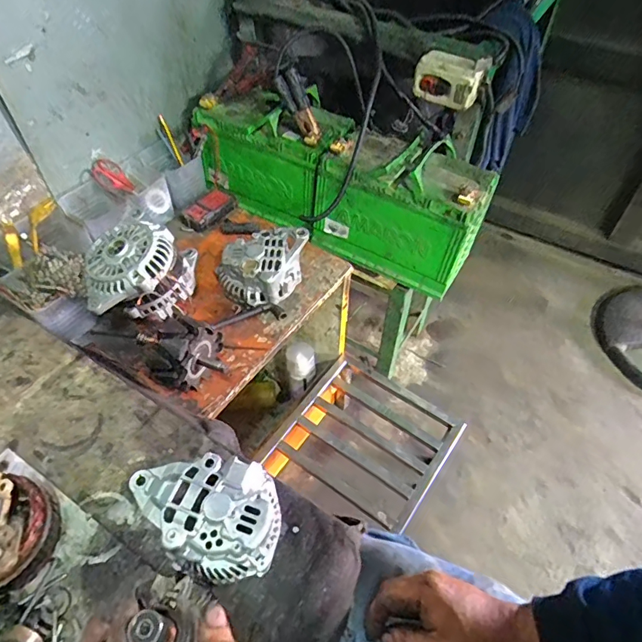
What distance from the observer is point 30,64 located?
27.95 inches

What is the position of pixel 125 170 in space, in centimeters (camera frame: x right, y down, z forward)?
(-37.6, -29.0, 90.2)

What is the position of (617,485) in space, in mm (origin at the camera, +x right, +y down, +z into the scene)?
(702, 391, 1110)

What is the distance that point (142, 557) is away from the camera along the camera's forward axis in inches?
19.52

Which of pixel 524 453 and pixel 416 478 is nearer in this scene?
pixel 416 478

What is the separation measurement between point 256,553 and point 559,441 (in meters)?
0.96

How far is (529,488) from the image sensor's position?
1093 mm

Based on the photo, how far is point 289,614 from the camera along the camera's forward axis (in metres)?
0.46

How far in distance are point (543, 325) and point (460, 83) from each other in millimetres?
861

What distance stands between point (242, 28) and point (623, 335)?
4.202 feet

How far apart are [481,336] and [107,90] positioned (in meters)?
1.09

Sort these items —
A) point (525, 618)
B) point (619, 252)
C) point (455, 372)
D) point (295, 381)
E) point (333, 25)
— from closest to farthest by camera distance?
point (525, 618) < point (333, 25) < point (295, 381) < point (455, 372) < point (619, 252)

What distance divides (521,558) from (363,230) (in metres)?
0.78

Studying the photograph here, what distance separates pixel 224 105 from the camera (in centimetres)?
96.2

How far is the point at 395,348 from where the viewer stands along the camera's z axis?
113.3 cm

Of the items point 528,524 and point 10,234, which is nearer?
point 10,234

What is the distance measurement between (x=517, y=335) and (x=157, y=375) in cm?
106.7

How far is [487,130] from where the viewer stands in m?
0.89

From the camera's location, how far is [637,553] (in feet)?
3.33

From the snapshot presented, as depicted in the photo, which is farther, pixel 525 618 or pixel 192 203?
pixel 192 203

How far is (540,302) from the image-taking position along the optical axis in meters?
1.46

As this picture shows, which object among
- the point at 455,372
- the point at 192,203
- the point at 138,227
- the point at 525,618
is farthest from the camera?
the point at 455,372

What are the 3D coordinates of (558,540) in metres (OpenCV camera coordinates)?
(0.517, 0.478, 1.019)
